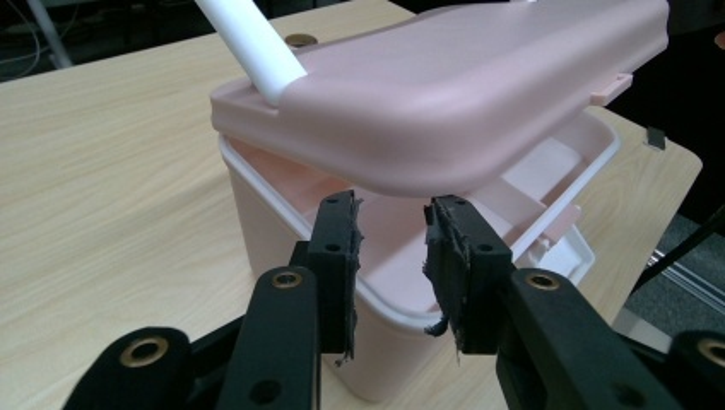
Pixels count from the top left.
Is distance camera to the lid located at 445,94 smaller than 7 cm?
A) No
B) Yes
A)
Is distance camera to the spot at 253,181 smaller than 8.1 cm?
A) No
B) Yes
A)
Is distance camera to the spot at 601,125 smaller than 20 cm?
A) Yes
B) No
B)
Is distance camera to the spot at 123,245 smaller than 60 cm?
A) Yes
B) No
A)
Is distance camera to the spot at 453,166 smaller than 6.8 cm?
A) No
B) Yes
A)
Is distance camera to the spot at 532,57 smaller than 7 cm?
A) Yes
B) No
B)
